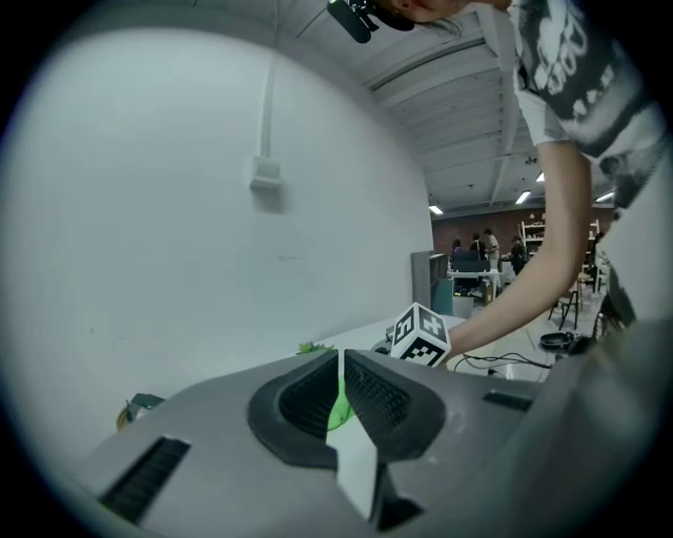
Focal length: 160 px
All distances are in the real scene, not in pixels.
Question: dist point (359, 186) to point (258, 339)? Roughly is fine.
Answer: 801 millimeters

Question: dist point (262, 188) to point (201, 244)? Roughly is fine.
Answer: 242 millimeters

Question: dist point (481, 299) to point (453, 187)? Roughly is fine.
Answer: 2634 millimeters

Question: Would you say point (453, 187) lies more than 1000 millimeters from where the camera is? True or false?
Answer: true

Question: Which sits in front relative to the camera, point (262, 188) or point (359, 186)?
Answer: point (262, 188)

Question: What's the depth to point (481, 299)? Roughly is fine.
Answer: 2542 millimeters

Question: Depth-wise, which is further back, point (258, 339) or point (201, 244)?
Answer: point (258, 339)

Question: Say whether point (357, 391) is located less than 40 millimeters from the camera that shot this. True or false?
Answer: false

